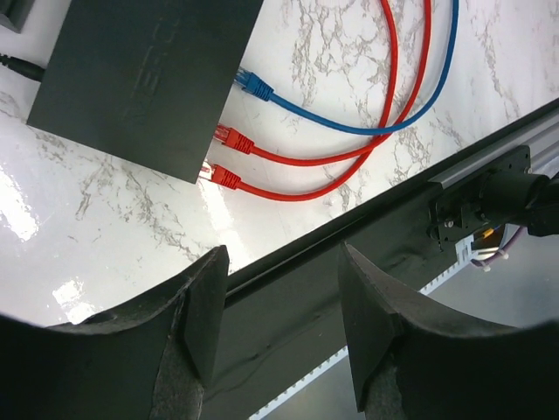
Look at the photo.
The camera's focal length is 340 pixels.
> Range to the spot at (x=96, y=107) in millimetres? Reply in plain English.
The spot at (x=96, y=107) sits about 198 mm away.
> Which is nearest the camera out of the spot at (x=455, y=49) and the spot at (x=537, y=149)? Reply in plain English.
Pretty sure it's the spot at (x=455, y=49).
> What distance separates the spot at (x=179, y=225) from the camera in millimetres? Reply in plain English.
I'd say 260 mm.
